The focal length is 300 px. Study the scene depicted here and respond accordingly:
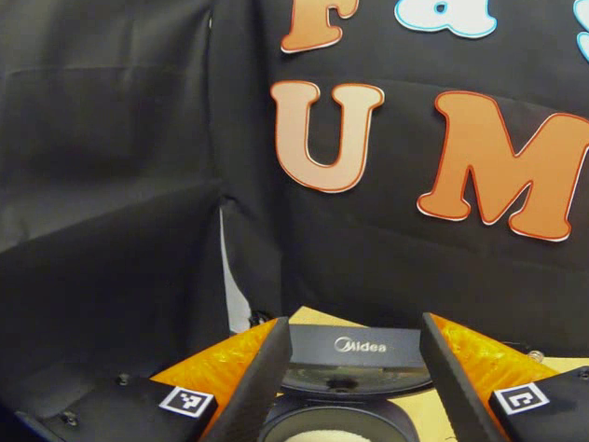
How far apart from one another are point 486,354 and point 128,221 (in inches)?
33.60

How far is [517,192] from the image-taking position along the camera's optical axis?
1.522 ft

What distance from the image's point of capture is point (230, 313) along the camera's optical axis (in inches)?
54.19

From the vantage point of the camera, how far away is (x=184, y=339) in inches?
45.51

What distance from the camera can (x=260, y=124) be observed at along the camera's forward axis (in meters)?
0.91

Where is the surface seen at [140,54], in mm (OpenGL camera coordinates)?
(-463, 499, -630)

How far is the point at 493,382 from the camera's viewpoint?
69 mm

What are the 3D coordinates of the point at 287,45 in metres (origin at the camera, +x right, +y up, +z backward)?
(-0.044, 0.560, -0.710)

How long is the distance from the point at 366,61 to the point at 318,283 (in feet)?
2.36

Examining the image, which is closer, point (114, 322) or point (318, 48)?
point (318, 48)

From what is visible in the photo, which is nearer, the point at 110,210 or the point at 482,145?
the point at 482,145

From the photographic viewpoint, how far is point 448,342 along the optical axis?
107 mm

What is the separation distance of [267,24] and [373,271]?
878 millimetres

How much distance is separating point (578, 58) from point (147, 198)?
3.710ft

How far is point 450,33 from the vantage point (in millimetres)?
444

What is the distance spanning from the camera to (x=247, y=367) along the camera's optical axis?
10.0 cm

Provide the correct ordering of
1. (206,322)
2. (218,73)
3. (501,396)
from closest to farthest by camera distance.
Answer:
(501,396)
(218,73)
(206,322)

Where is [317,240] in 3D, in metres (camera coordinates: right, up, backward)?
(0.064, -0.062, -0.846)

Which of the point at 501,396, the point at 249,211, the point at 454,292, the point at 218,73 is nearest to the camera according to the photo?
the point at 501,396

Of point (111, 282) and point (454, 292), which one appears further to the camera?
point (111, 282)

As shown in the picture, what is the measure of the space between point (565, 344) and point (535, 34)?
0.83 metres

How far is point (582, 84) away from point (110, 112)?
3.542 ft

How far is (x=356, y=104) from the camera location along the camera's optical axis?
63.5 cm
